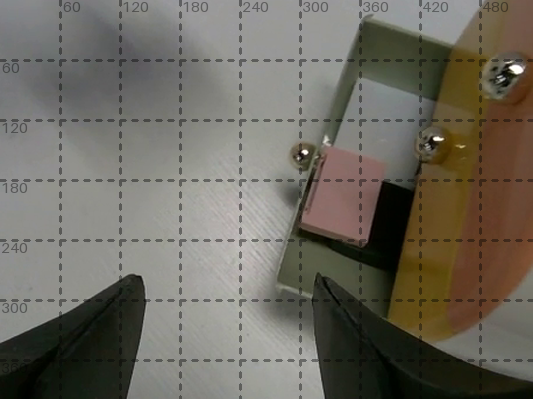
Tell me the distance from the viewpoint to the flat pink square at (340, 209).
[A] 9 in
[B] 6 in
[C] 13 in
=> C
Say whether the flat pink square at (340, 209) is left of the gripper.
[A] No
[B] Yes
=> A
